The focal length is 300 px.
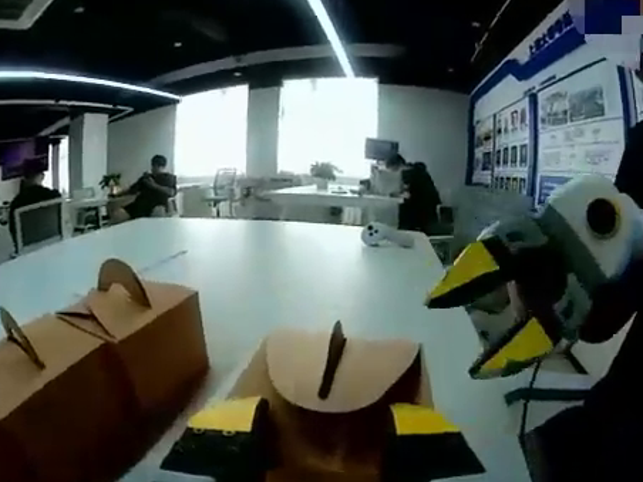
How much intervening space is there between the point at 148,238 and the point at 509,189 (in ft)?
9.166

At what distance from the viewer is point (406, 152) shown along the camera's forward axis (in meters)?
4.065

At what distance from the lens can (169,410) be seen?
0.190 m

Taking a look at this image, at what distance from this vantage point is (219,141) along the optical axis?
450.8 centimetres

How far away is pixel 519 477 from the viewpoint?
12.5 cm

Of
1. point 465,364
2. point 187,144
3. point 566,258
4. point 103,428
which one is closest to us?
point 103,428

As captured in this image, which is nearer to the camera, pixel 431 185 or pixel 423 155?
pixel 431 185

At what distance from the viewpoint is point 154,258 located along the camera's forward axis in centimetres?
59.2

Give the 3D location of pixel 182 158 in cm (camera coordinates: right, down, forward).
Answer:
(-237.6, -146.7, 466.7)

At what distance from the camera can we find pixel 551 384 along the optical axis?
0.305 m

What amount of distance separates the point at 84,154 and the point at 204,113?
2.448 metres

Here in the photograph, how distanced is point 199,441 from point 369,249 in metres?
0.657

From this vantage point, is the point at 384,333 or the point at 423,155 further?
the point at 423,155

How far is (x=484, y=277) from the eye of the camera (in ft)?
0.415

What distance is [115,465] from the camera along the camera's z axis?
0.124 meters

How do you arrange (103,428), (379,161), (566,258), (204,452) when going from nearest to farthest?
(204,452) → (103,428) → (566,258) → (379,161)

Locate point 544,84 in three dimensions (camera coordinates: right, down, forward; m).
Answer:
(1.572, -1.160, 1.481)

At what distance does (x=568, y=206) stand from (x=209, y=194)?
4743 millimetres

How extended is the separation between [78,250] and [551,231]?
3.138 feet

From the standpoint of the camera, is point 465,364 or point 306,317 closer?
point 465,364

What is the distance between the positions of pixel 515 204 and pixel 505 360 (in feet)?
5.244

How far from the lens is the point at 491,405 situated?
0.669 ft

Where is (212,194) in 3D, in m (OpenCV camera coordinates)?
(-1.697, -0.757, 4.462)
